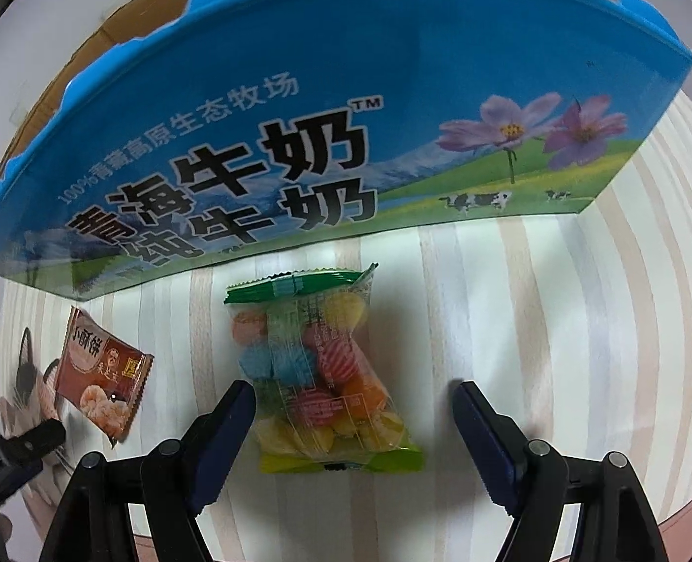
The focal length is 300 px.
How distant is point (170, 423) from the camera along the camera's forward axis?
5.35 inches

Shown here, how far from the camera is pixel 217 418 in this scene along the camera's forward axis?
0.294 ft

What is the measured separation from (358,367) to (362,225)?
62 millimetres

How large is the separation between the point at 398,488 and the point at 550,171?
0.151 meters

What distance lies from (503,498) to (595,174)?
0.442 feet

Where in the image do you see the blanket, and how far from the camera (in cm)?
(577, 339), 11.0 cm

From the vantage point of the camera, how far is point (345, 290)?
0.415 feet

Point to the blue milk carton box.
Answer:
(306,118)

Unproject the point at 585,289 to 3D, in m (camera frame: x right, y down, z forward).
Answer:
(0.120, 0.001, 0.115)

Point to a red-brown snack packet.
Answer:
(100, 379)

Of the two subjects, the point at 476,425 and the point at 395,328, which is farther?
the point at 395,328

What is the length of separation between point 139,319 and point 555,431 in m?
0.240

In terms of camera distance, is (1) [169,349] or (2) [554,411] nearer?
(2) [554,411]

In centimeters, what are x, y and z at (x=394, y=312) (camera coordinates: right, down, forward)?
(2.1, 1.4, 13.1)

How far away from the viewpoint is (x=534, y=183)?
0.346 feet

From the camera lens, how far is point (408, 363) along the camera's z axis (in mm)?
124

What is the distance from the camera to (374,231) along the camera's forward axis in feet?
0.457

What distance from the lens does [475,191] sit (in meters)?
0.112

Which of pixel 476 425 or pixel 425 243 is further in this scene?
pixel 425 243

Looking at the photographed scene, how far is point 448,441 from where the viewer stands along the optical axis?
111 mm
